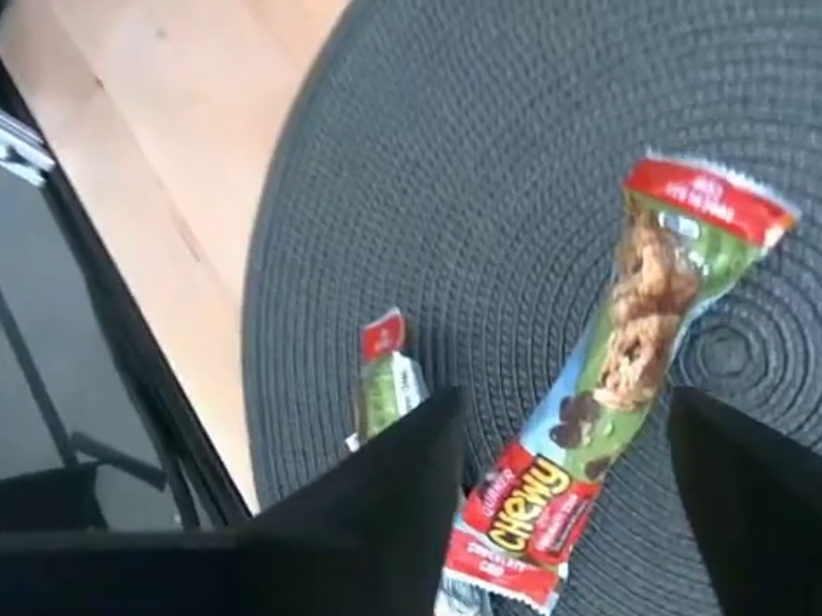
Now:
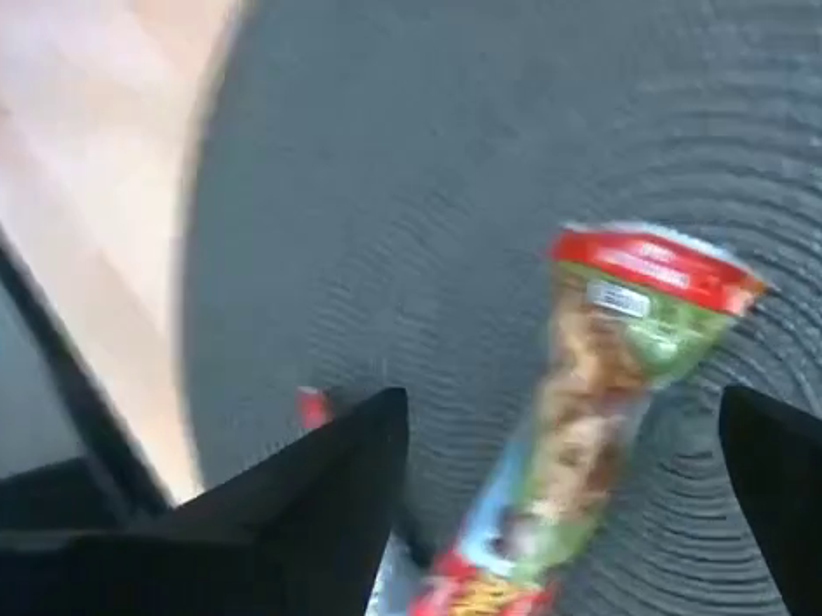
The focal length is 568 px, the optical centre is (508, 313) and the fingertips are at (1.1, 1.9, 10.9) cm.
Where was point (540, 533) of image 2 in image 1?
[598, 419]
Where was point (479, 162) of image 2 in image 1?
[542, 112]
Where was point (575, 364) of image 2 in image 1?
[641, 267]
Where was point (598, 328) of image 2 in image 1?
[658, 240]
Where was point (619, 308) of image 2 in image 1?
[677, 229]
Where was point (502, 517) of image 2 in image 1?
[564, 407]
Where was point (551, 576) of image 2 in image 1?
[598, 470]
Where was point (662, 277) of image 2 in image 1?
[712, 210]
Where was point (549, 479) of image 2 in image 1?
[612, 367]
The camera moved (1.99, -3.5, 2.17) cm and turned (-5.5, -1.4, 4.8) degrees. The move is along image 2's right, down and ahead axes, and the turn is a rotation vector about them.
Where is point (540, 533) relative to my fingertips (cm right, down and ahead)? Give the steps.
In image 1: (598, 419)
Lens distortion: small
Without the rotation = (598, 419) rotated by (5.5, 1.4, -4.8) degrees = (617, 355)
Parallax in y = 355 − 533 = -178 px
Pixels from centre = 355 − 313 = 42 px
Depth = (focal length × move down − pixels from centre × move ahead) / parallax = (568 × (-3.5) − 42 × 2.17) / (-178) = (-1988 − 91.14) / (-178) = -2079.14 / (-178) = 11.7 cm
Right of the camera = (x − centre x) × depth / focal length = (540 − 508) × 11.7 / 568 = 0.7 cm
Down from the camera = (y − centre y) × depth / focal length = (533 − 313) × 11.7 / 568 = 4.5 cm
From the fingertips = (right, down, depth) − fingertips = (0.7, 4.5, 11.7) − (1.1, 1.9, 10.9) = (-0.4, 2.6, 0.8) cm
Would closing now pinch that exact spot? no
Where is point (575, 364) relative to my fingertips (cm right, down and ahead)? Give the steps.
In image 1: (641, 267)
Lens distortion: small
Without the rotation = (641, 267) rotated by (5.5, 1.4, -4.8) degrees = (651, 199)
Parallax in y = 199 − 364 = -165 px
Pixels from centre = 199 − 313 = -114 px
Depth = (focal length × move down − pixels from centre × move ahead) / parallax = (568 × (-3.5) − (-114) × 2.17) / (-165) = (-1988 − (-247.38)) / (-165) = -1740.62 / (-165) = 10.5 cm
Right of the camera = (x − centre x) × depth / focal length = (575 − 508) × 10.5 / 568 = 1.2 cm
Down from the camera = (y − centre y) × depth / focal length = (364 − 313) × 10.5 / 568 = 0.9 cm
From the fingertips = (right, down, depth) − fingertips = (1.2, 0.9, 10.5) − (1.1, 1.9, 10.9) = (0.1, -1.0, -0.4) cm
Would closing now pinch that exact spot? yes
